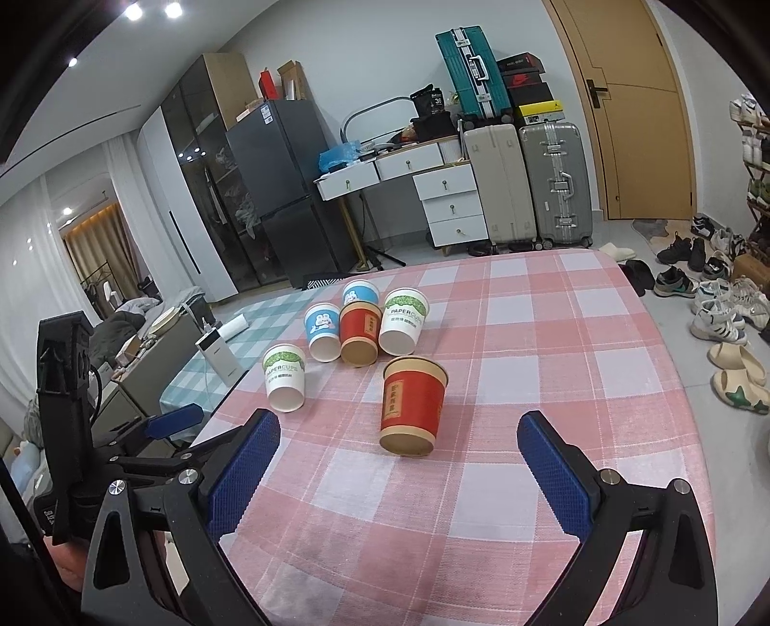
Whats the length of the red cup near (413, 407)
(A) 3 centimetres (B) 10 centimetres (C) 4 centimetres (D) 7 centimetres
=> B
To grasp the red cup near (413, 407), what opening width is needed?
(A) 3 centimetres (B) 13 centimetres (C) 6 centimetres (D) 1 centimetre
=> C
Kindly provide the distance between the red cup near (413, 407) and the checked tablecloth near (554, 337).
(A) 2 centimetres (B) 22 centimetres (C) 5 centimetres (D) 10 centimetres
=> B
